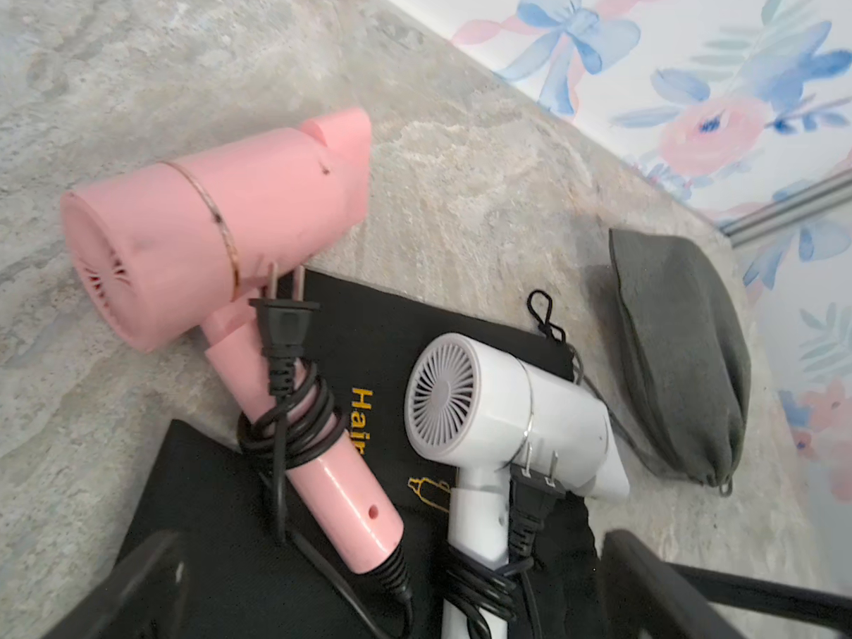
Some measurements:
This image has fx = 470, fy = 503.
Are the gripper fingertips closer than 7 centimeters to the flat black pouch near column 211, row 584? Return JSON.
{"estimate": false}
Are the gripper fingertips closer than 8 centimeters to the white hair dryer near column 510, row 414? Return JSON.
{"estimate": false}
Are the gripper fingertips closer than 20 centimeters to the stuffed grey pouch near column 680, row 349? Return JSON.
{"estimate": false}
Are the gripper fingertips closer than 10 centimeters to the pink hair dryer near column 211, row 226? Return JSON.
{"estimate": false}
